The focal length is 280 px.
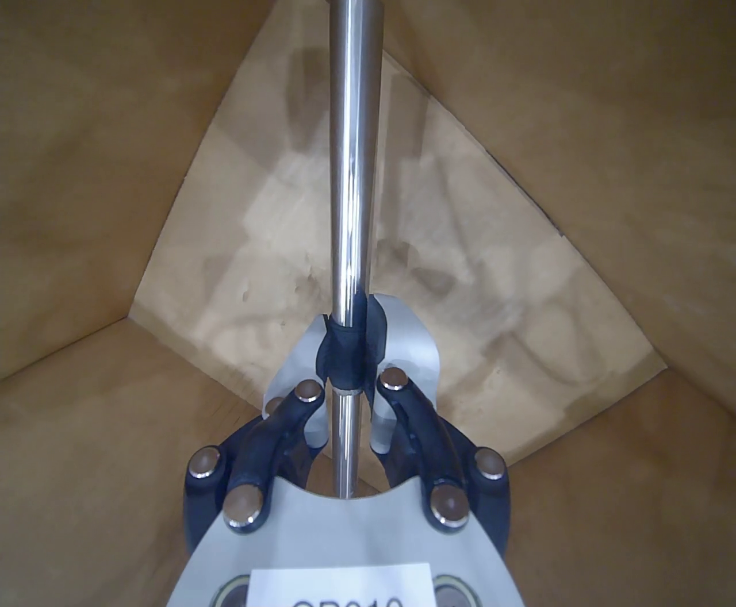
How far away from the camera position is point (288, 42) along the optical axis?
0.441 ft

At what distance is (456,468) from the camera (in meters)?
0.065

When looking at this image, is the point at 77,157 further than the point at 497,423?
No

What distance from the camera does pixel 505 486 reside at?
2.59 inches

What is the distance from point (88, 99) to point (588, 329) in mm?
273

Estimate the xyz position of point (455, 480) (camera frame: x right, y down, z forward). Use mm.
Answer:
(22, 40, 63)

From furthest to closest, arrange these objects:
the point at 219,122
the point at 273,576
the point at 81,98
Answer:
the point at 219,122, the point at 81,98, the point at 273,576

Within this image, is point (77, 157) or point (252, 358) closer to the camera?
point (77, 157)

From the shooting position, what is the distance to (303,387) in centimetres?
8.5

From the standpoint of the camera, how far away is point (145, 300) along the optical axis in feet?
0.654

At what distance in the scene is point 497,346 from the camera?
0.572ft

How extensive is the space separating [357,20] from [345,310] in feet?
0.316

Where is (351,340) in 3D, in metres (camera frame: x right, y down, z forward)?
(-0.004, 0.016, 0.120)

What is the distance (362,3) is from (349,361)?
0.123 m

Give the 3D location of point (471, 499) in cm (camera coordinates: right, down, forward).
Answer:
(2.6, 4.6, 6.4)

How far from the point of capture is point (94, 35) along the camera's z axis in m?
0.086

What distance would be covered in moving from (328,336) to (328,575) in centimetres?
7.6

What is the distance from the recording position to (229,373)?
20.6cm

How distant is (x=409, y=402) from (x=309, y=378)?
3.2 cm

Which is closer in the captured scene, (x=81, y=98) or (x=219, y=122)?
(x=81, y=98)

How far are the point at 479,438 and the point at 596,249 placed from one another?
0.141 meters

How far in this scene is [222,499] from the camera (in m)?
0.067

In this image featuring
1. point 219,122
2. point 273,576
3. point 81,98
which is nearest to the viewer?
point 273,576
